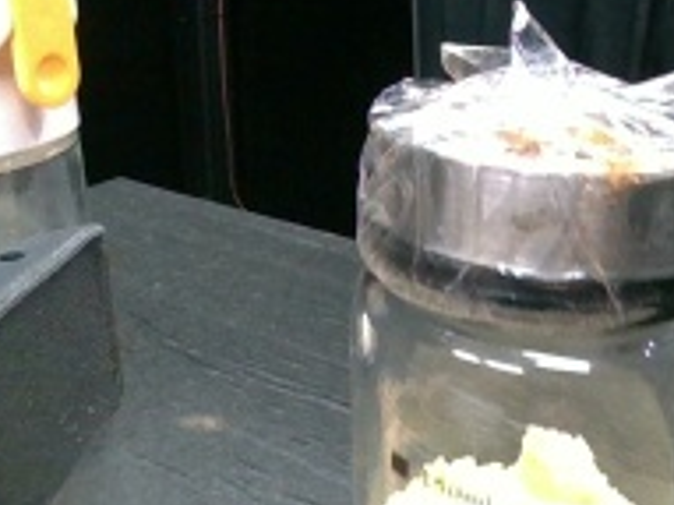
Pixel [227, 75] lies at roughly 153 centimetres from the camera.
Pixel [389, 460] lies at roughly 11 centimetres from the camera.
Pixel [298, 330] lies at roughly 27 centimetres from the camera.
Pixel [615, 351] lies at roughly 9 centimetres from the camera.
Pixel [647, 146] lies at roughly 9 centimetres from the camera.
